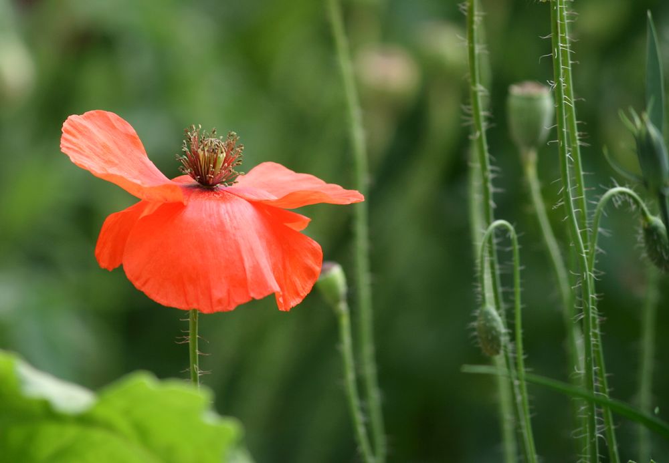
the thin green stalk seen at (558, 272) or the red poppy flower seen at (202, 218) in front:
The red poppy flower
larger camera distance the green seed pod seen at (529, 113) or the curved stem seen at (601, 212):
The green seed pod
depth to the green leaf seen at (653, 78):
0.296 m
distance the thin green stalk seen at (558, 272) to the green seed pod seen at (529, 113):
0.052 m
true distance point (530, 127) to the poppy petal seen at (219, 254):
0.122 m
